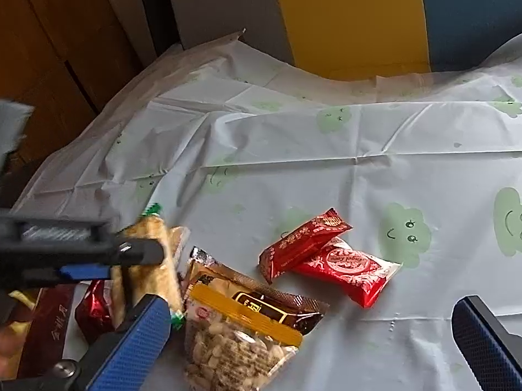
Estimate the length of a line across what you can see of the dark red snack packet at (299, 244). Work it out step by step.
Actual size: about 7.9 cm
Opposite edges: (260, 271), (341, 217)
Size in the image = sqrt((341 - 260)^2 + (271 - 217)^2) = 97 px
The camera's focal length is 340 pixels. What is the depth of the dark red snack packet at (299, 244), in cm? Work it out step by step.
Depth = focal length * actual size / size in the image = 340 * 7.9 / 97 = 27.7 cm
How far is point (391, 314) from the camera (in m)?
0.228
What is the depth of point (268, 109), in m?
0.569
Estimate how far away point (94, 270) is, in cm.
22.2
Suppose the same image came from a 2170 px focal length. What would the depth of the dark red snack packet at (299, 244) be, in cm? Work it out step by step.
Depth = focal length * actual size / size in the image = 2170 * 7.9 / 97 = 176.7 cm
